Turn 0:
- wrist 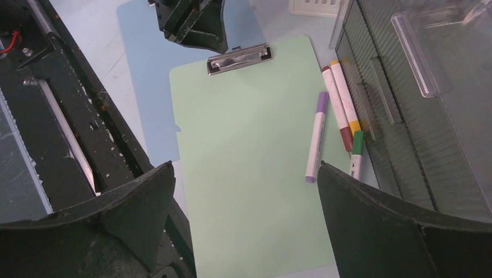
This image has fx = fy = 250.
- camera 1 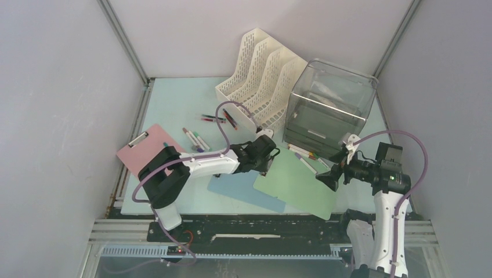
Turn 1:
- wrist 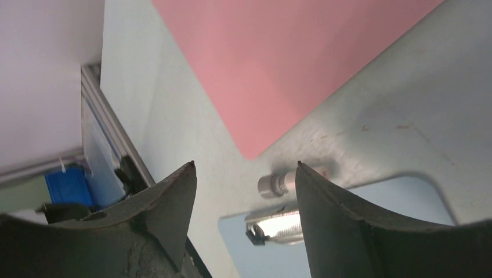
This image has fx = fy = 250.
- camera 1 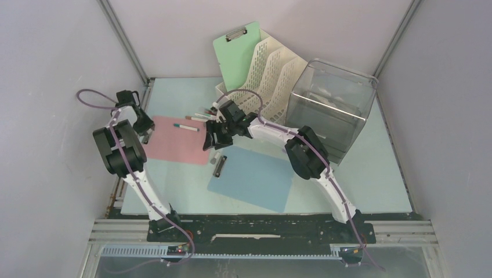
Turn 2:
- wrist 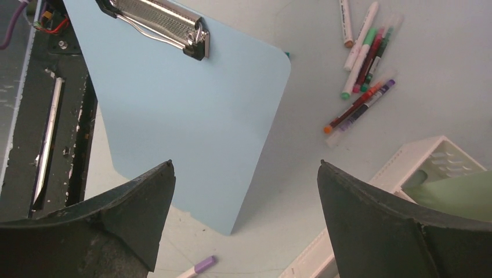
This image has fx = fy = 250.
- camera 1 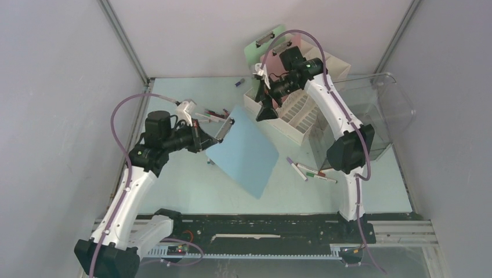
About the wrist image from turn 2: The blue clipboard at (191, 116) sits 0.23 m from the camera.
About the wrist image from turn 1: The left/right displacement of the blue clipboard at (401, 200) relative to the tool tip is 0.09 m to the right.
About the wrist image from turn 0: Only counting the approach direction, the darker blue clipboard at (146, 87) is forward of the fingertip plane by 0.22 m.
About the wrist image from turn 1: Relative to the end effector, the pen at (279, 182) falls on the right.
